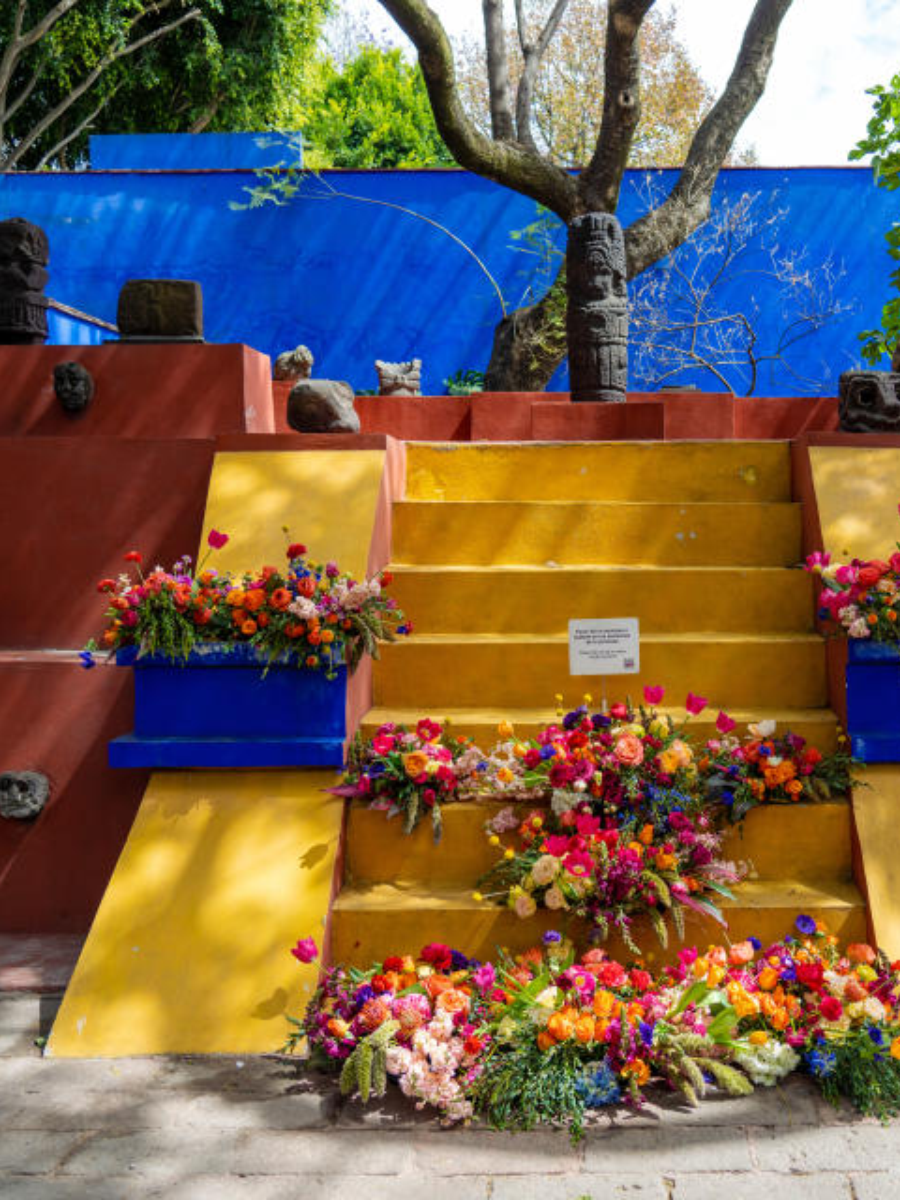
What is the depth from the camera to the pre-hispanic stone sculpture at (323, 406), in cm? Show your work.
Edge pixels: (286, 419), (360, 419)
Real size across the view ≈ 29.0 cm
Size in the image = 360 − 286 = 74 px
Focal length ≈ 1190 px
Depth = focal length × real size ÷ size in the image = 1190 × 29.0 ÷ 74 = 466.4 cm
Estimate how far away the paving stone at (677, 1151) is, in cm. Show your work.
Edge pixels: (580, 1156), (751, 1147)
Real size across the view ≈ 36.8 cm
Size in the image = √((751 − 580)² + (1156 − 1147)²) = 171 px
Depth = focal length × real size ÷ size in the image = 1190 × 36.8 ÷ 171 = 256.1 cm
